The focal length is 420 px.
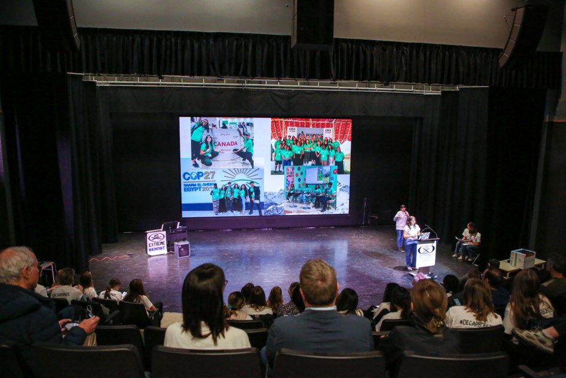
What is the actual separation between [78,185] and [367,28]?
18.2ft

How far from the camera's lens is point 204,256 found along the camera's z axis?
9297 millimetres

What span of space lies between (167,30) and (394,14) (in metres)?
3.46

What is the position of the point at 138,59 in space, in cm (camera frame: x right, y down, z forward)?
(-209, -187, 609)

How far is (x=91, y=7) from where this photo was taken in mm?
5926

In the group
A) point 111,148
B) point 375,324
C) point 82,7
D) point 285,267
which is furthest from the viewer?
point 111,148

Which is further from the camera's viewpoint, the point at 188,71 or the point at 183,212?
the point at 183,212

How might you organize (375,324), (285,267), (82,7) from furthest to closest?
(285,267) → (82,7) → (375,324)

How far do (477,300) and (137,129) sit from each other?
32.4 ft

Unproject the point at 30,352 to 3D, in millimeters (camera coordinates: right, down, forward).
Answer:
(-1300, 841, 2176)

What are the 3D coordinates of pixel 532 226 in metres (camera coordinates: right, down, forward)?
(5.05, 0.76, 8.55)

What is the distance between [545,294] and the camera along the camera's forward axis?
13.7 feet

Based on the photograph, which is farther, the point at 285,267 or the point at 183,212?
the point at 183,212

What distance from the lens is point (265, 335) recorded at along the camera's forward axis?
9.21 ft

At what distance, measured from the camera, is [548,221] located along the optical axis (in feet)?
26.8

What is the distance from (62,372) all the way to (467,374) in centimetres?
199

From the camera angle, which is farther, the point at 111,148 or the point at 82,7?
the point at 111,148

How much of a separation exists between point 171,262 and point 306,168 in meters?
4.70

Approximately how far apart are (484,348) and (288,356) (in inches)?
70.6

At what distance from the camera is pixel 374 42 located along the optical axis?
6535mm

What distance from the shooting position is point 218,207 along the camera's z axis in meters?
11.6

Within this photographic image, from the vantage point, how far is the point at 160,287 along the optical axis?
24.3ft

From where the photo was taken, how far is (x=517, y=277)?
3479 mm
